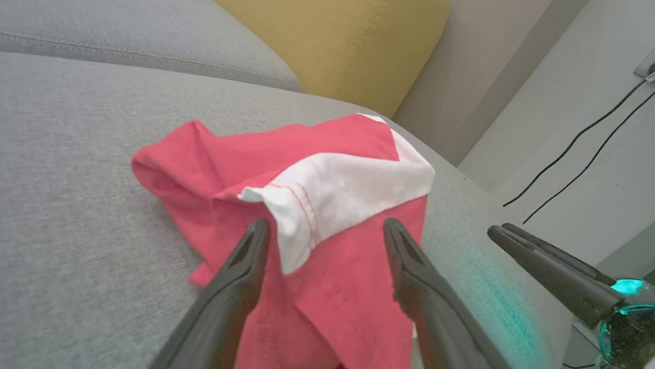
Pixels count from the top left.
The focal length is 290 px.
distance from the spot at pixel (31, 107) to the yellow cushion at (331, 34) is roughly 23 in
The estimated depth of the yellow cushion at (331, 34) from the camera is 25 in.
Measured from the camera, the spot at pixel (113, 96) sits behind the spot at pixel (180, 340) by 6 in.
In camera coordinates, the spot at pixel (222, 11) has a depth of 31 in.
As far as I can tell, the spot at pixel (31, 107) is 7 in from the camera.
From where the picture was taken, the spot at pixel (167, 127) is about 8 in away.
